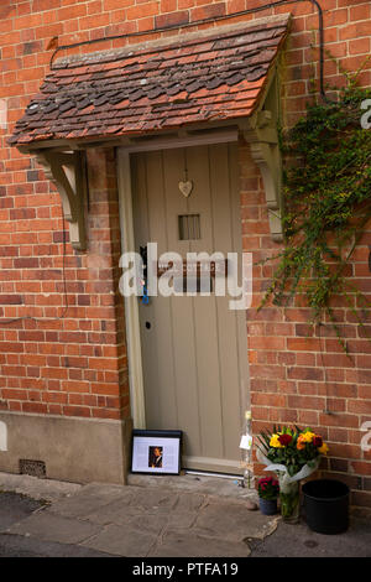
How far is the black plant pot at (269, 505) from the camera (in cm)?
469.9
